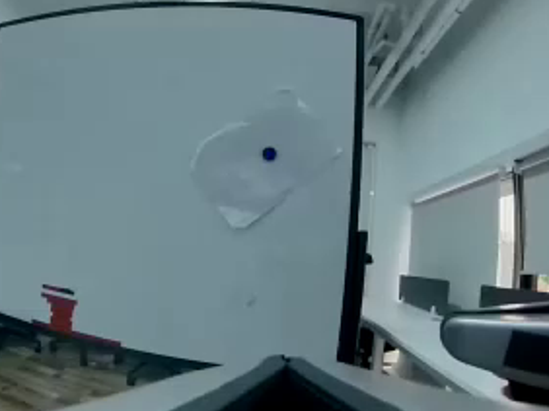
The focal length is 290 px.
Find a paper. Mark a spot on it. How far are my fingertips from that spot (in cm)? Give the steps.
Where the fingertips would meet: pixel (300, 349), depth ≈ 11.0 cm
Paper: pixel (254, 174), depth ≈ 60.8 cm
Ahead = object depth − fingertip depth = 60.8 − 11.0 = 49.8 cm
Right of the fingertips ≈ -6.4 cm
Down from the fingertips ≈ -13.9 cm
Total distance = √(ahead² + right² + down²) = √(49.8² + (-6.4)² + (-13.9)²) = 52.1 cm
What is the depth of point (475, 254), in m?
1.869
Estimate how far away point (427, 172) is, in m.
2.418
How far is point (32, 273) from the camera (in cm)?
56.3
